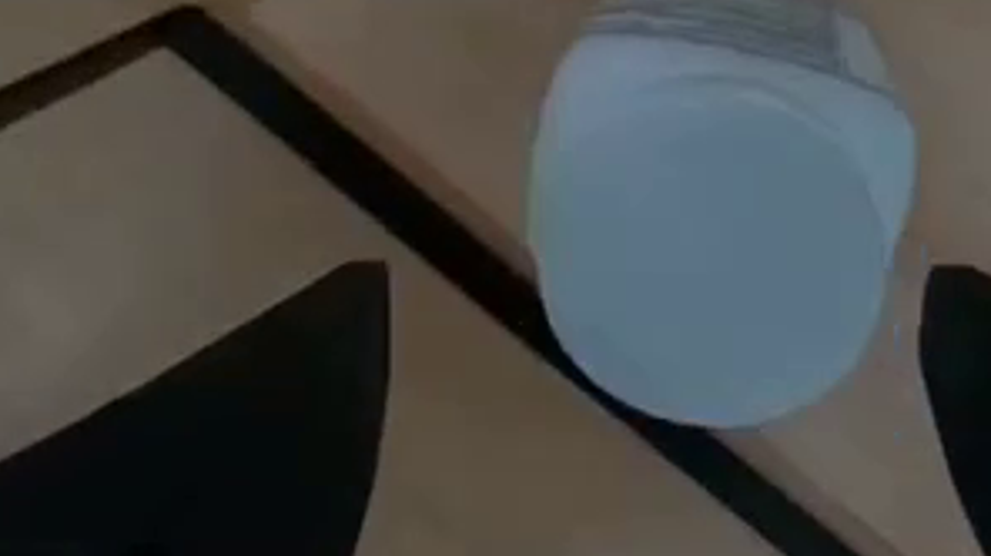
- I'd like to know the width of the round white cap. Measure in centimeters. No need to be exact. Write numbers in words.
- Four centimetres.
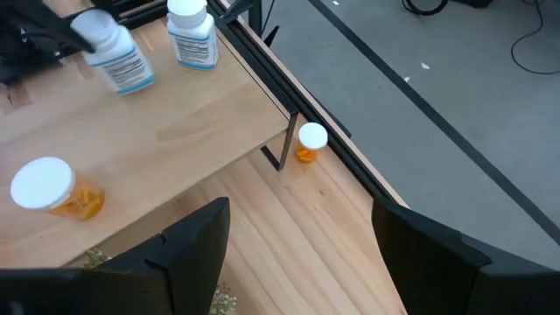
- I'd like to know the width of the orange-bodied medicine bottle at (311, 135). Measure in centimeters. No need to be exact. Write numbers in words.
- Four centimetres.
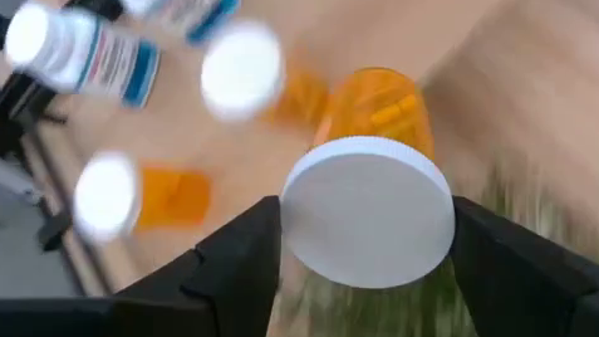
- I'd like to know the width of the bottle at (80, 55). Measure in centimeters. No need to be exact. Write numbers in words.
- Five centimetres.
